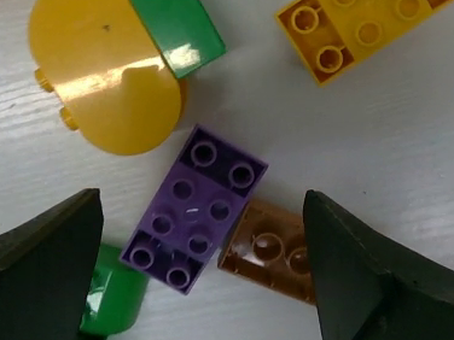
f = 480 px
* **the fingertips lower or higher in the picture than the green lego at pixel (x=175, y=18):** lower
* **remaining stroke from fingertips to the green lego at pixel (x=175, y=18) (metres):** 0.049
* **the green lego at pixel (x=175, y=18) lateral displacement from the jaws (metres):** left by 0.009
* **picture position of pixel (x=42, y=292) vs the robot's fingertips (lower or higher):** lower
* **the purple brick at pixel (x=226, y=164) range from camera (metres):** 0.179
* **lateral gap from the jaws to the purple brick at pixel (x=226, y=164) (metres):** right by 0.008
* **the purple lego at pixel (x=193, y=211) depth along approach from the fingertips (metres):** 0.014
